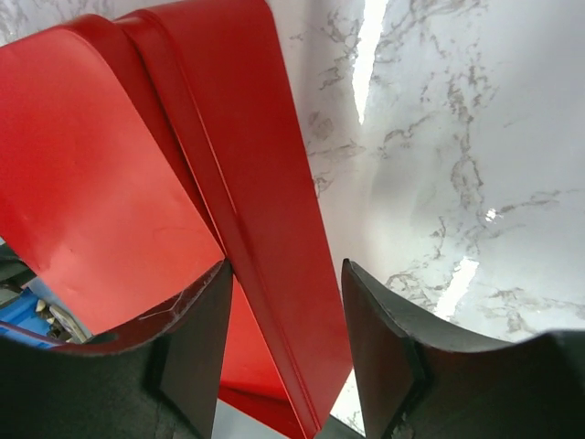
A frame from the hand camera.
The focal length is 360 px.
1. For the log: distance between the box at x=109, y=184 and pixel x=401, y=173? Use mm. A rough figure will do. Answer "skip" if you can't see it.
121
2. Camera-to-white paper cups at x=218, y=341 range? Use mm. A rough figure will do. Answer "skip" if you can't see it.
skip
